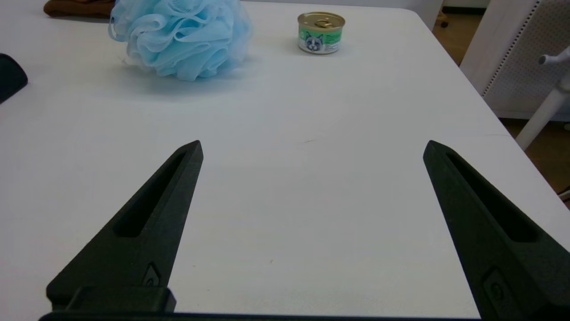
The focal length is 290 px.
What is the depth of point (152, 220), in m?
0.083
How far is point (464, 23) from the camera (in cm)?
257.5
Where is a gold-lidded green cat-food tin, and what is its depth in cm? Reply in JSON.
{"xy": [320, 32], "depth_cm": 44.5}
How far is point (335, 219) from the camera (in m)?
0.255
